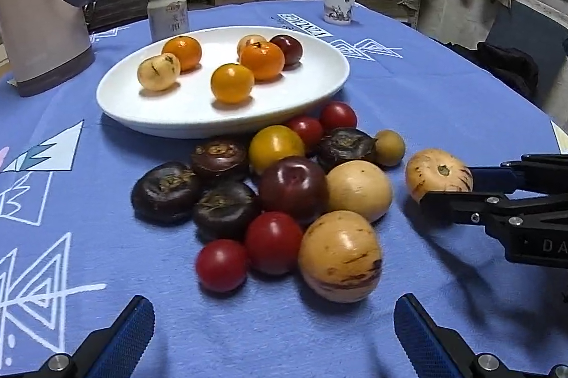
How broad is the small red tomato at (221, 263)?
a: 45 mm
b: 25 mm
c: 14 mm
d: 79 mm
b
